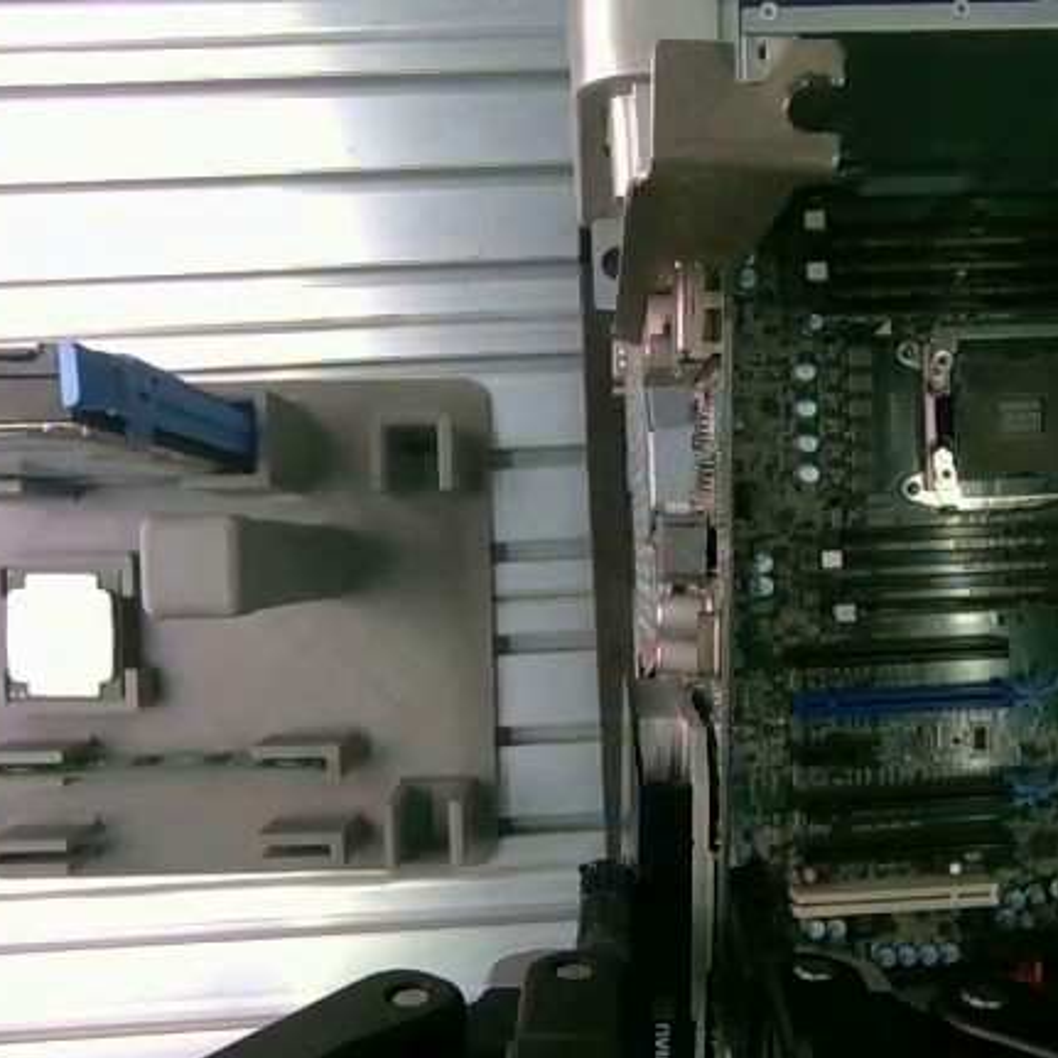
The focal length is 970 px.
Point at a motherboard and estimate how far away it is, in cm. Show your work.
Position in the image: (1032, 435)
Edges: (1028, 954), (1035, 203)
Apparent size = √((1035 − 1028)² + (954 − 203)²) = 751 px
True size ≈ 31.1 cm
Distance = focal length × true size / apparent size = 970 × 31.1 / 751 = 40.2 cm
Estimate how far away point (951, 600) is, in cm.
40.3
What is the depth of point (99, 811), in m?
0.408
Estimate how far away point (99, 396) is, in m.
0.254
